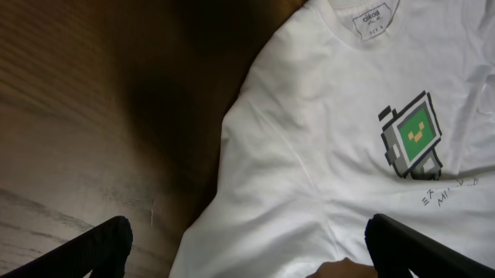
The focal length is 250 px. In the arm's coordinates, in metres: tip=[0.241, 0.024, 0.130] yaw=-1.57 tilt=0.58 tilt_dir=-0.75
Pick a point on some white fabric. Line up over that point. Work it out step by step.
White fabric: at (308, 181)
Spot straight below the gripper: (184, 170)
Offset right in the image ≈ 0.132 m
Offset up in the image ≈ -0.018 m
Image right, in the arm's axes = (cos(yaw), sin(yaw)) = (cos(-1.57), sin(-1.57)) = (0.001, -1.000)
Image up, in the arm's axes = (-sin(yaw), cos(yaw)) = (1.000, 0.001)
Move = offset right × image right + offset up × image up = 0.132 × (0.001, -1.000) + (-0.018) × (1.000, 0.001) = (-0.018, -0.132) m
Goal = tip + move = (0.241, 0.024) + (-0.018, -0.132) = (0.223, -0.108) m
Length of the move = √((-0.018)² + (-0.132)²) = 0.133 m
Lined up already (within 0.02 m)? 0.133 ≥ 0.02, so no
